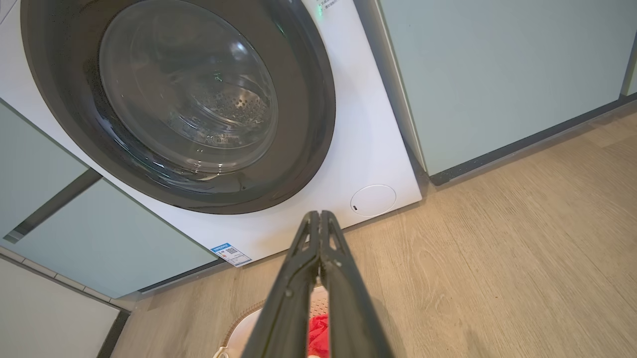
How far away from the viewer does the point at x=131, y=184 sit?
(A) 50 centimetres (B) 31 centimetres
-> (A) 50 centimetres
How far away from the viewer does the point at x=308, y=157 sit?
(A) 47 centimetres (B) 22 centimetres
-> (A) 47 centimetres
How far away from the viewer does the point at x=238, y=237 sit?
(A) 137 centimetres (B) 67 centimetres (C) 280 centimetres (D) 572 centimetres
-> (B) 67 centimetres
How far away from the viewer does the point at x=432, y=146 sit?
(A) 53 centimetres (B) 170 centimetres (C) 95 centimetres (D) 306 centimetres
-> (A) 53 centimetres
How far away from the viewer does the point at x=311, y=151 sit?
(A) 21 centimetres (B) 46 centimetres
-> (B) 46 centimetres
